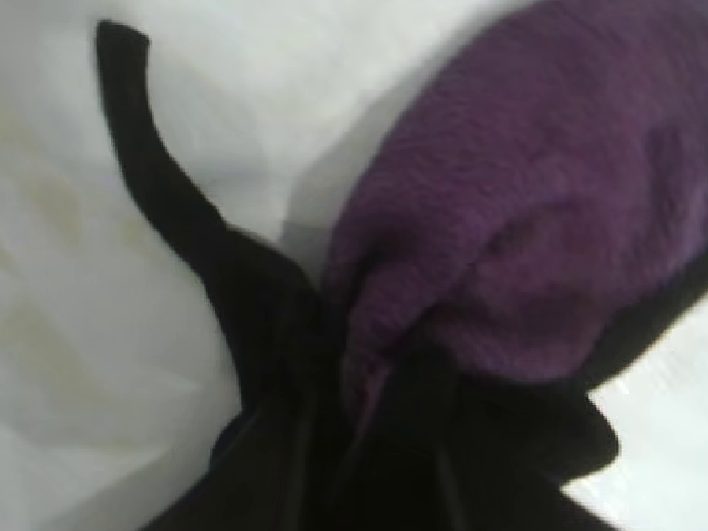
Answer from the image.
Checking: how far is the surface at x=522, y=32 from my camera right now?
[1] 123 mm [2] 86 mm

[1]

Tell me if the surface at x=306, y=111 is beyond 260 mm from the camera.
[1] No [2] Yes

[1]

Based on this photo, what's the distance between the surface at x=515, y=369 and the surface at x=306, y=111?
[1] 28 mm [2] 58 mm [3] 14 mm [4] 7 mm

[2]

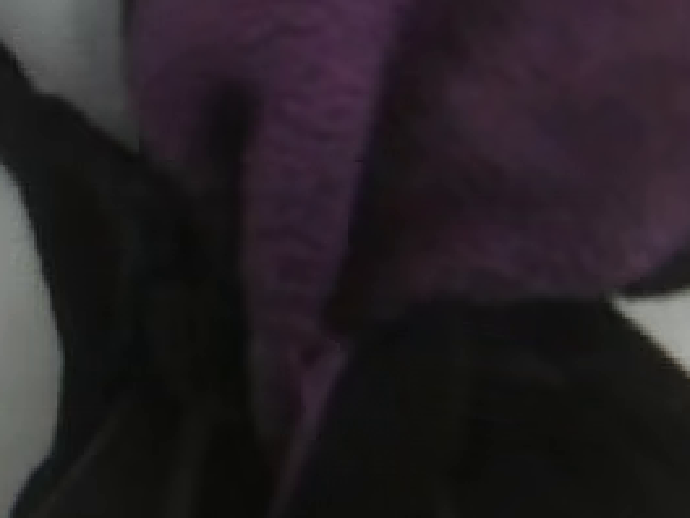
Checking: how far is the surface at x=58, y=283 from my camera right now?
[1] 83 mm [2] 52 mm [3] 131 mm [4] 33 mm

[3]

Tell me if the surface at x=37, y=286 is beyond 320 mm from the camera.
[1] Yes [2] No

[2]

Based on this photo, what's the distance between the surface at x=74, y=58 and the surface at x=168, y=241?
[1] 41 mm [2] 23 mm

[2]

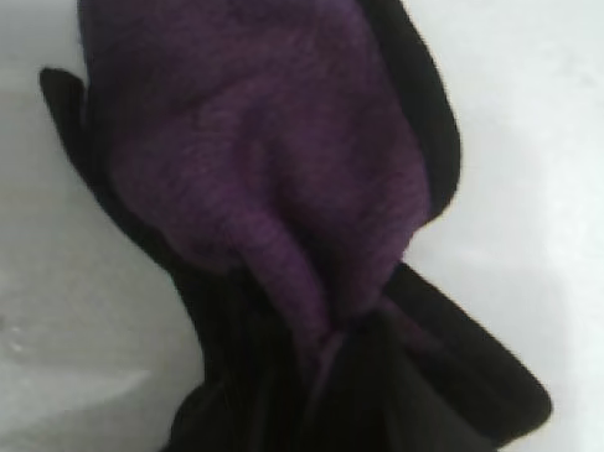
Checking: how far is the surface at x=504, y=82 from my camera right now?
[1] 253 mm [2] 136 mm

[2]

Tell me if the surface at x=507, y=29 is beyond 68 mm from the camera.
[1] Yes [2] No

[1]

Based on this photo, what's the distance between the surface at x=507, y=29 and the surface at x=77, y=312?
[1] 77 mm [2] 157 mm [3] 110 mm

[3]

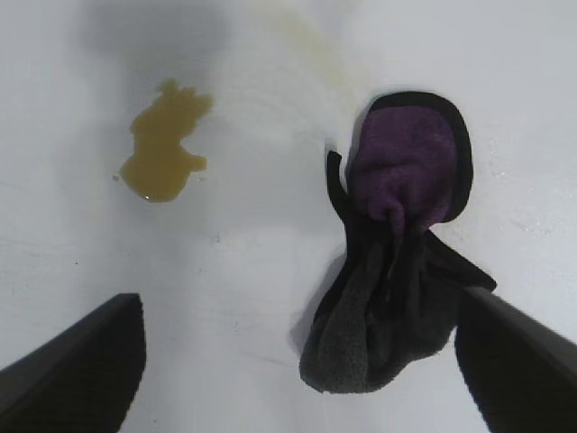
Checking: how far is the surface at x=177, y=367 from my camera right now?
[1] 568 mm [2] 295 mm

[2]

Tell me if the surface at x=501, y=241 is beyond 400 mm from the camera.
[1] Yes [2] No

[2]

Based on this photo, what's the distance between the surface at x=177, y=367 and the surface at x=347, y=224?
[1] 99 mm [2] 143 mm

[2]

